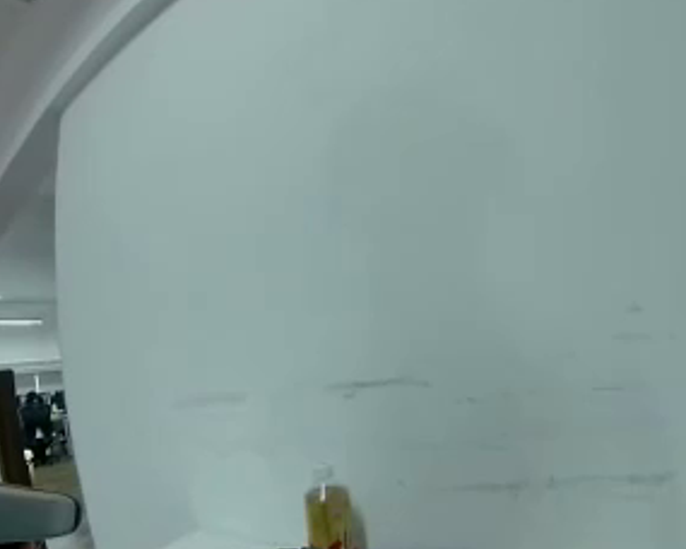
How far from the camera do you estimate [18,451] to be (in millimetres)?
1445

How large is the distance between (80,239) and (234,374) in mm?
691

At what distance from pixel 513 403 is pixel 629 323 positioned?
16.7 centimetres

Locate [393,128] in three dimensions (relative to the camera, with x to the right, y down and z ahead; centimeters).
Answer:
(7.3, -21.1, 53.6)

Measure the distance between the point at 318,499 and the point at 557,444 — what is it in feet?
1.04

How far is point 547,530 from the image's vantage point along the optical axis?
1.168 ft

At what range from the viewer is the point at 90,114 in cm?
97.9

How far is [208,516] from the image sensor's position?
58.1 centimetres

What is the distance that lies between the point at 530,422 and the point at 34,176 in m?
2.12

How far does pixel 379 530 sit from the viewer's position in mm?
446

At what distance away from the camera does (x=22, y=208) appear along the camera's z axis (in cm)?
168.1

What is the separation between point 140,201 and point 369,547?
0.84 meters

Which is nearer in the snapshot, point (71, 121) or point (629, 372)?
point (629, 372)

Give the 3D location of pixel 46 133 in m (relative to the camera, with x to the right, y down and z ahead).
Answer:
(-1.155, -0.646, 1.231)

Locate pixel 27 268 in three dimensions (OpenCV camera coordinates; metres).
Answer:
(-4.034, -0.323, 3.839)

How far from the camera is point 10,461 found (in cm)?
138.6

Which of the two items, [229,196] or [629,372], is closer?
[629,372]

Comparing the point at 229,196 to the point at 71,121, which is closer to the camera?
the point at 229,196

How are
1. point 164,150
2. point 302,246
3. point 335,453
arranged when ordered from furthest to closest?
point 164,150 → point 302,246 → point 335,453

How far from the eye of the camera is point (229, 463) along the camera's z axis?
0.57 m

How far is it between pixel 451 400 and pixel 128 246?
758mm

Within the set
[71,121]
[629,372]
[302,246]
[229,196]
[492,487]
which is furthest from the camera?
[71,121]

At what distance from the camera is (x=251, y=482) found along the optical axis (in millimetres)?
550
